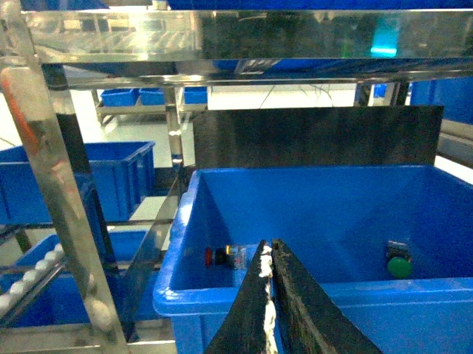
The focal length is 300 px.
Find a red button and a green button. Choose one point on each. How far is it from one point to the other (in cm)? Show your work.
Red button: at (209, 257), depth: about 53.8 cm
Green button: at (399, 262), depth: about 50.9 cm
Difference in the image plane: about 33.0 cm
Depth difference = 53.8 - 50.9 = 2.9 cm
Straight-line distance = sqrt(difference in the image plane^2 + depth difference^2) = sqrt(33.0^2 + 2.9^2) = 33.1 cm
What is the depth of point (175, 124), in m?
0.98
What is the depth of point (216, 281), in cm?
51.3
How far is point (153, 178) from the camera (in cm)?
103.3
